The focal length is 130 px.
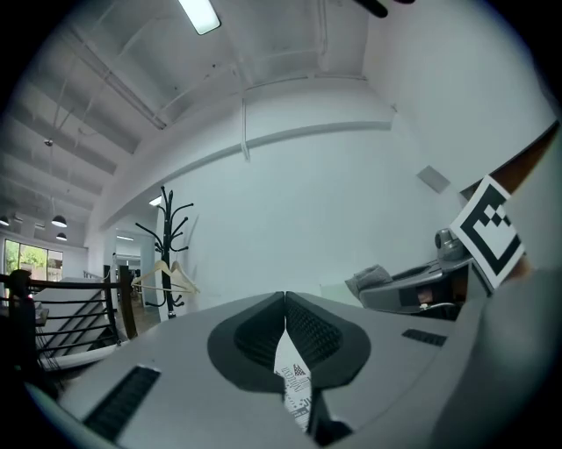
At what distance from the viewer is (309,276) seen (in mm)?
685

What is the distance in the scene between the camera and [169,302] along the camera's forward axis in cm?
57.2

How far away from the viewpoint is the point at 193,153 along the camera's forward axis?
3.461 ft

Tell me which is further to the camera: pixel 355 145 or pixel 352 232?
pixel 355 145

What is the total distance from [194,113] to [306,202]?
2.02 m

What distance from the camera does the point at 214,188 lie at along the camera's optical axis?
0.95 m

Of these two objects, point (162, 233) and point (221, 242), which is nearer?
point (221, 242)

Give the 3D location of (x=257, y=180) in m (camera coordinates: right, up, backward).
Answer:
(-0.173, 0.315, -0.886)

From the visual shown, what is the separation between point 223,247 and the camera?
82.3 cm

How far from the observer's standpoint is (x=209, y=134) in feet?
3.55

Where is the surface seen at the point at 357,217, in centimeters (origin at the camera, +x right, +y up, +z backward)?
(43.1, 4.9, -70.6)

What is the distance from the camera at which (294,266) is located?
28.09 inches

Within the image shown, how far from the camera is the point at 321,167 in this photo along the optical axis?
2.682 ft

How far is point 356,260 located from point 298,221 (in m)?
0.39

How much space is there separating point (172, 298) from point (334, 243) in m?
0.99

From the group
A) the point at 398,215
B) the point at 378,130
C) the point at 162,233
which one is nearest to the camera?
the point at 398,215

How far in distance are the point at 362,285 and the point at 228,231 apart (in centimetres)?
83.2

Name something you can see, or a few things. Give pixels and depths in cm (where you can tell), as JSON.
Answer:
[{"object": "book", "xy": [298, 390]}, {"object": "coat rack", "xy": [168, 245], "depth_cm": 65.1}]
